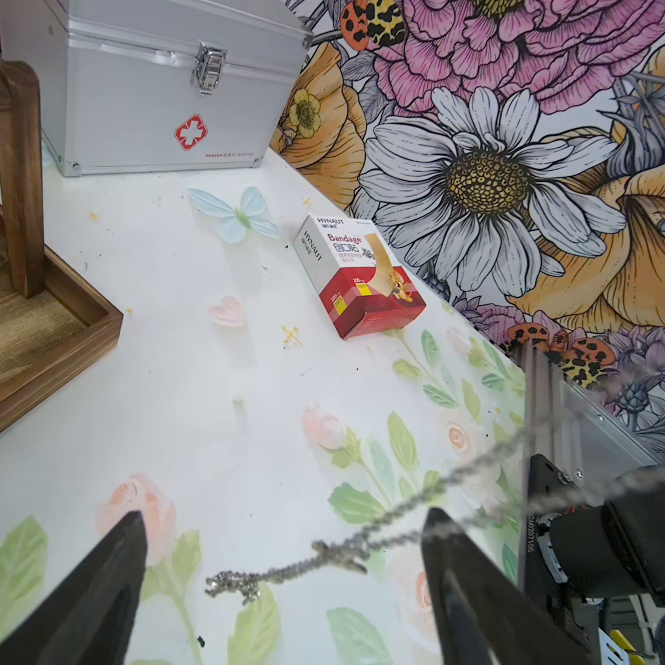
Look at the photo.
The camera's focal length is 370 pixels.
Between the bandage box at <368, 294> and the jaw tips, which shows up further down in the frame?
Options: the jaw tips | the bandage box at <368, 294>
the jaw tips
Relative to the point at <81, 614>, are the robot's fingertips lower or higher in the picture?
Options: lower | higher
higher
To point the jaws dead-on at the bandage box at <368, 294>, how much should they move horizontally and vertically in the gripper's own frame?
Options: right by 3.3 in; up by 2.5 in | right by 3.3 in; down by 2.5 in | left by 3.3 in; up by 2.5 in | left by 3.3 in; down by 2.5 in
right by 3.3 in; down by 2.5 in
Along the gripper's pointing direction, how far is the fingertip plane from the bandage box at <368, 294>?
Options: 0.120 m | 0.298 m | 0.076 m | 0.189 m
0.298 m
